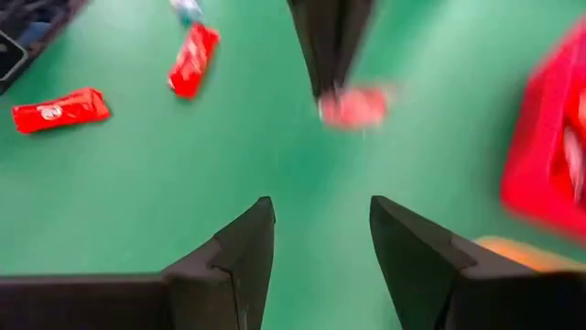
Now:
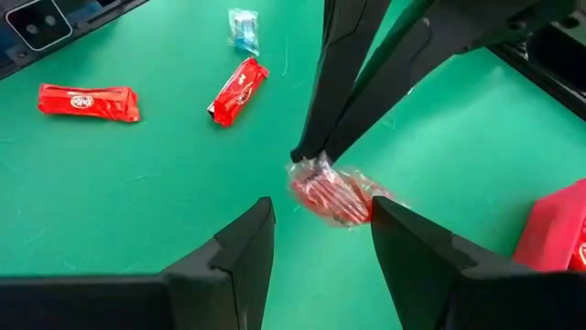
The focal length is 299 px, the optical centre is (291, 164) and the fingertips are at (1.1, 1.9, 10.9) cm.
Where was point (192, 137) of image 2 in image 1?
[163, 117]
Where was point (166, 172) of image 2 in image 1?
[147, 155]
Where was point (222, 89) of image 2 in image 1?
[175, 61]
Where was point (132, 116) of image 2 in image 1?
[102, 114]
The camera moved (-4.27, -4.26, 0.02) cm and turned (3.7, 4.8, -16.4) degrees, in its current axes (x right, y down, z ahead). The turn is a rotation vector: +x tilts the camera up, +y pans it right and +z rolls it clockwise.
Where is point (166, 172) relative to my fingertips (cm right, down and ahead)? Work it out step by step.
Match in image 1: (147, 155)
Lens distortion: small
Corrected for the turn = (147, 155) rotated by (-3.7, -4.8, 16.4) degrees = (122, 129)
Parallax in x = 122 - 166 = -44 px
Pixels from centre = 122 - 291 = -169 px
Depth = (focal length × move right - pixels from centre × move ahead) / parallax = (299 × (-4.27) - (-169) × 0.02) / (-44) = (-1276.73 - (-3.38)) / (-44) = -1273.35 / (-44) = 28.9 cm
Right of the camera = (x - centre x) × depth / focal length = (166 - 291) × 28.9 / 299 = -12.1 cm
Down from the camera = (y - centre y) × depth / focal length = (172 - 164) × 28.9 / 299 = 0.8 cm
From the fingertips = (right, down, depth) - fingertips = (-12.1, 0.8, 28.9) - (1.1, 1.9, 10.9) = (-13.2, -1.1, 18.0) cm
Is that point where the fingertips would close? no
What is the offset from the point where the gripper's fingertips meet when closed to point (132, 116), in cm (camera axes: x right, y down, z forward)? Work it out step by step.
Match in image 1: (102, 114)
Lens distortion: small
Corrected for the turn = (102, 114) rotated by (-3.7, -4.8, 16.4) degrees = (89, 74)
Parallax in x = 89 - 132 = -43 px
Pixels from centre = 89 - 291 = -202 px
Depth = (focal length × move right - pixels from centre × move ahead) / parallax = (299 × (-4.27) - (-202) × 0.02) / (-43) = (-1276.73 - (-4.04)) / (-43) = -1272.69 / (-43) = 29.6 cm
Right of the camera ≈ -16.0 cm
Down from the camera ≈ -4.8 cm
From the fingertips = (right, down, depth) - fingertips = (-16.0, -4.8, 29.6) - (1.1, 1.9, 10.9) = (-17.1, -6.7, 18.7) cm
Is that point where the fingertips would close? no
